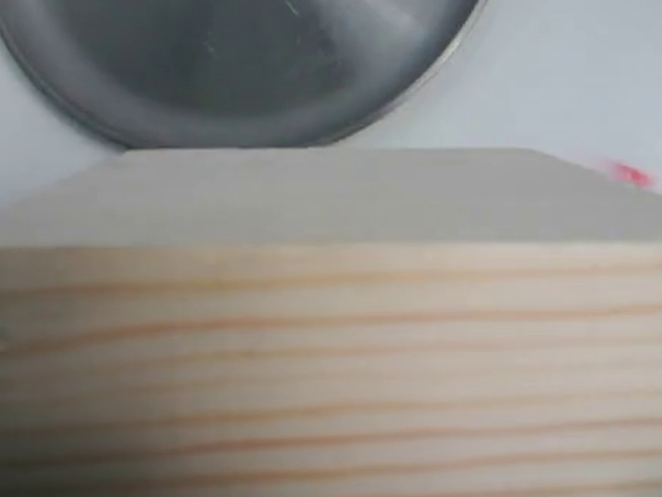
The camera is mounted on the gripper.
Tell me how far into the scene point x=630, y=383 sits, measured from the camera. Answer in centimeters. 6.4 cm
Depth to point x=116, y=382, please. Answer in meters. 0.061 m
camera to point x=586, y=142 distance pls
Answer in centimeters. 31.1 cm
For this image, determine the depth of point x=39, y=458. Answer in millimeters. 63 mm
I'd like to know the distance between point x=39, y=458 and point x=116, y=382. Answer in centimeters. 1.0 cm
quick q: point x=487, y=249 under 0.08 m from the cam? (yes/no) yes
